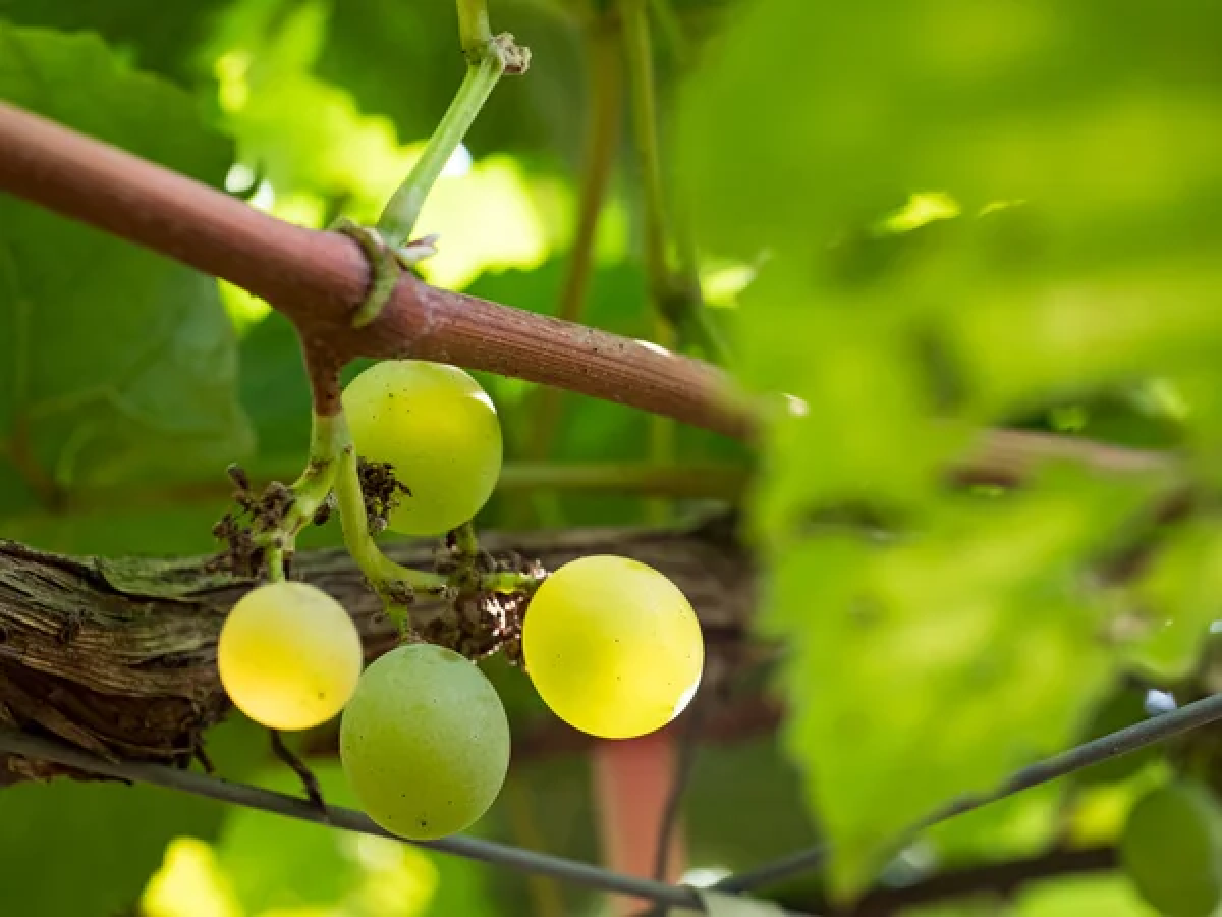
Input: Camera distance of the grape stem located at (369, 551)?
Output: roughly 19.0 centimeters
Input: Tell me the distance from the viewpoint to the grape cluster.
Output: roughly 18.7 centimeters
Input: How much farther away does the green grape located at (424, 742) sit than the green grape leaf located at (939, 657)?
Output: roughly 4.3 centimeters
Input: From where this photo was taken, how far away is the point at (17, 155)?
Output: roughly 14.7 centimeters
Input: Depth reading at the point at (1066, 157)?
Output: roughly 13.8 centimeters
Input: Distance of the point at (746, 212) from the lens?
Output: roughly 14.0 centimeters
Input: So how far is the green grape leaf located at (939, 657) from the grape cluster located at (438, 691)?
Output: roughly 5.8 centimeters
